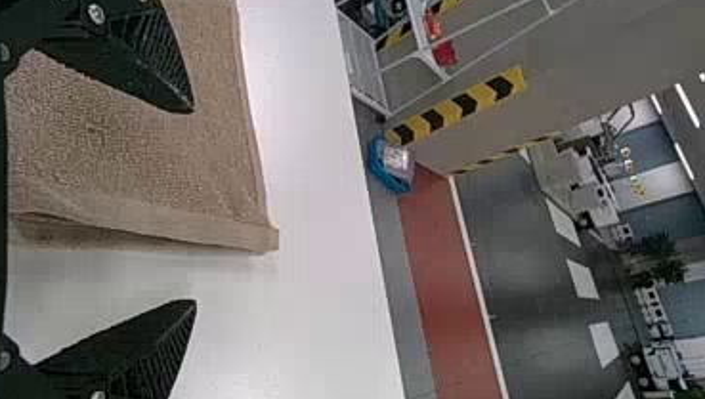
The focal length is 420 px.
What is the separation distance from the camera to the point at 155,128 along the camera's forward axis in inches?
9.94

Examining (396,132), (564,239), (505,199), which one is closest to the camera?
(396,132)

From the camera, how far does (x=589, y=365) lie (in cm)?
478.8

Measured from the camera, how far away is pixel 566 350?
4207mm

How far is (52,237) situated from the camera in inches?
7.61

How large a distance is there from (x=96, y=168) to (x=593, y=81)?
2373 millimetres

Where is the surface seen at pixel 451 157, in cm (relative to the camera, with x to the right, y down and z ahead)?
(64.5, -27.3, 269.9)

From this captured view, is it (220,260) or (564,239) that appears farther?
(564,239)

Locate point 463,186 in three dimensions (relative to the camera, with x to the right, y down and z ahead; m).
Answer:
(0.899, -0.108, 3.370)

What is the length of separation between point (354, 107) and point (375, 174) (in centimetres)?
38.4

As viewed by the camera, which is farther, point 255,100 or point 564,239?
point 564,239

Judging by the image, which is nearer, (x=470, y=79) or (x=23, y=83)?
(x=23, y=83)

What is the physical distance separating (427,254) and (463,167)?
0.783 m

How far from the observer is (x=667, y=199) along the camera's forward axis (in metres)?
11.960

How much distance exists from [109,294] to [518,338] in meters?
3.459

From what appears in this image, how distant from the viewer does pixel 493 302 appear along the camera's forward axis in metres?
3.034

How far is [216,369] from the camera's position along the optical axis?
0.236 metres

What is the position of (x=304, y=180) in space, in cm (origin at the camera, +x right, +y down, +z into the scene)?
(-4.2, -1.7, 36.2)

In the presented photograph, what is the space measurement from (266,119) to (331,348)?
7.59 inches

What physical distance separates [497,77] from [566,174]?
5221 mm

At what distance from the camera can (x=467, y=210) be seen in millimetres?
3221

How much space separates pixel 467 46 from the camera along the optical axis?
7.226 feet

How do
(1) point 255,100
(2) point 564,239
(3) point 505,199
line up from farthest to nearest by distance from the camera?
(2) point 564,239
(3) point 505,199
(1) point 255,100
